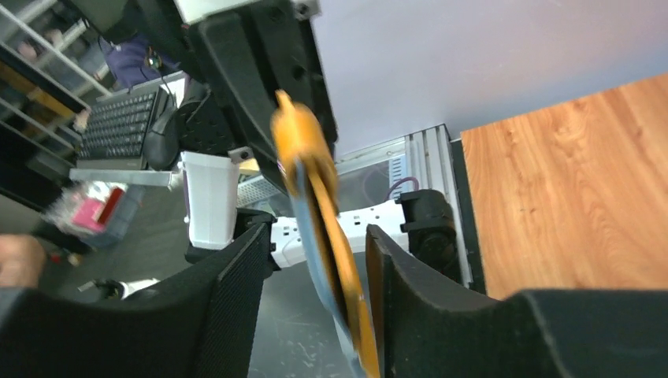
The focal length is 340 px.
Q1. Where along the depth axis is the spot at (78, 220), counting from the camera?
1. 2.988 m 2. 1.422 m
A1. 1

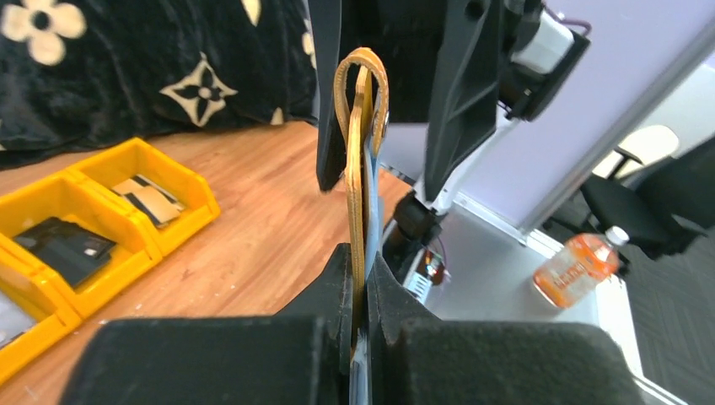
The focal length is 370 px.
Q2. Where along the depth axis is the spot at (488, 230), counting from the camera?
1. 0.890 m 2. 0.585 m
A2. 1

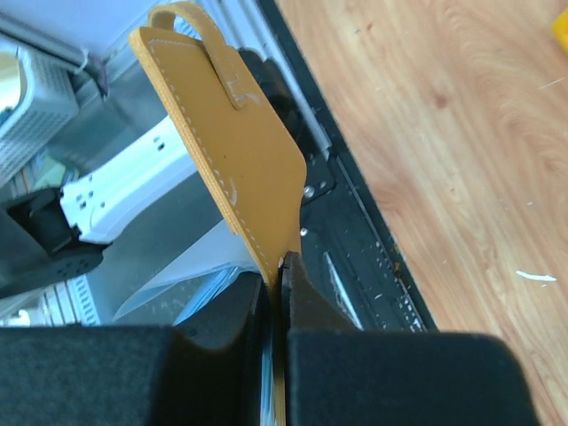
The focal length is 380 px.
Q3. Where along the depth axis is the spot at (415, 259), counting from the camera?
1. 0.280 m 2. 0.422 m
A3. 2

